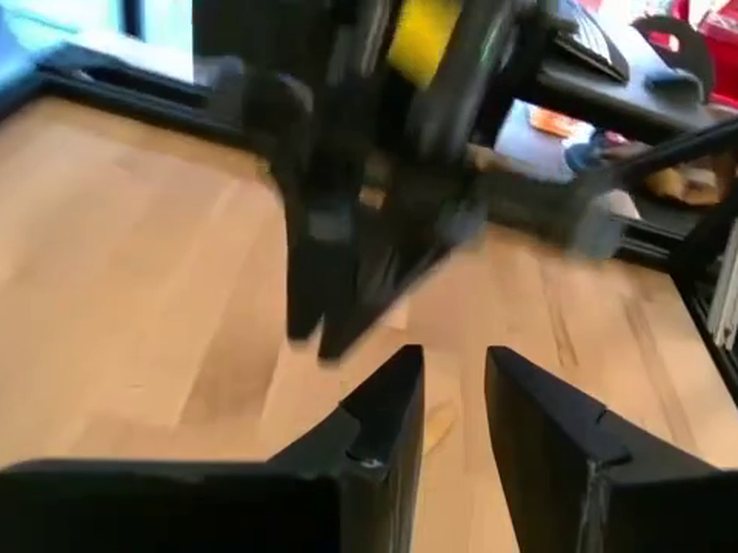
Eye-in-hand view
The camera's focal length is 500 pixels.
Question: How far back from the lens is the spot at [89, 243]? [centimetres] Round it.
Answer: I'd say 39 centimetres.

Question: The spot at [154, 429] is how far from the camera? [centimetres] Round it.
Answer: Roughly 30 centimetres from the viewpoint.

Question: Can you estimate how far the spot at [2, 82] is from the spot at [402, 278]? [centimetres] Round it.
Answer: Approximately 47 centimetres.

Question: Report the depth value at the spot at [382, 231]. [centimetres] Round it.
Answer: Close to 18 centimetres.

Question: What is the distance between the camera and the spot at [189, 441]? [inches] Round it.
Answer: Around 12 inches.

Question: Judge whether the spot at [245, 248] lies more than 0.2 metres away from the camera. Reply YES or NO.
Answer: YES

